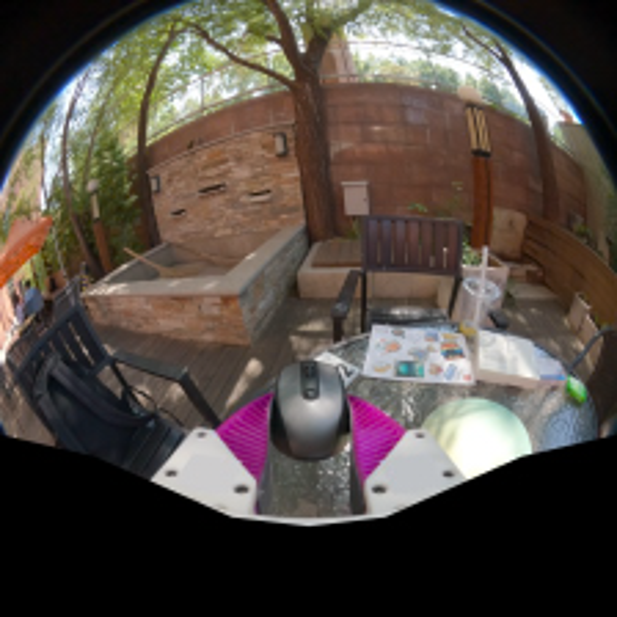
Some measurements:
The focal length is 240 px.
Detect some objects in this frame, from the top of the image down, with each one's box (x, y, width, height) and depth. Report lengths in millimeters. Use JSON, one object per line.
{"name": "wooden lamp post", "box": [457, 85, 36, 163], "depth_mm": 1637}
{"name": "white utility box", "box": [342, 182, 27, 36], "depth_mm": 2764}
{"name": "black outdoor chair", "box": [331, 215, 132, 127], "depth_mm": 1012}
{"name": "clear plastic cup", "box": [460, 278, 41, 58], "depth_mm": 381}
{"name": "sticker sheet", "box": [364, 325, 113, 61], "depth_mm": 435}
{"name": "green object", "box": [421, 397, 111, 82], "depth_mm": 239}

